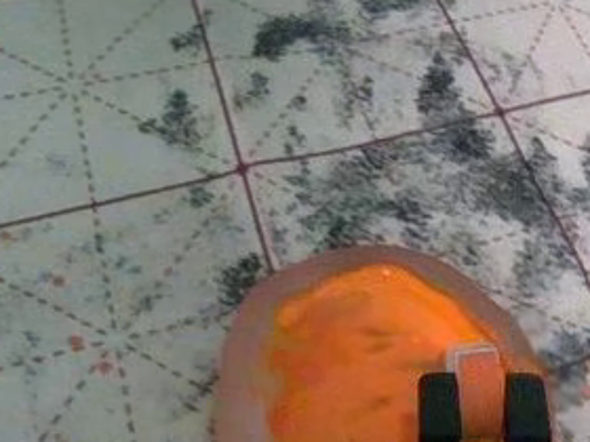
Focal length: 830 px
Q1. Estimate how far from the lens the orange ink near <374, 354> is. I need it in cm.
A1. 24.3

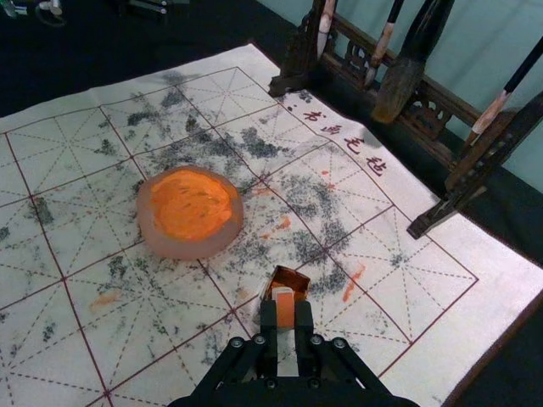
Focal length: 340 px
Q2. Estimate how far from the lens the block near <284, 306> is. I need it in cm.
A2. 15.9

